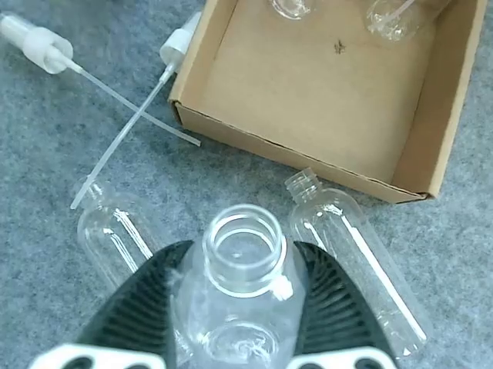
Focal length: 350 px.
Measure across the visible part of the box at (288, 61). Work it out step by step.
Actual size ≈ 15.5 cm
Edges: (193, 37), (462, 107)
Apparent size = √((462 − 193)² + (107 − 37)²) = 278 px
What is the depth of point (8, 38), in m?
0.215
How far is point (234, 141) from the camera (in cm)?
21.3
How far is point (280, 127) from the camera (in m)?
0.229
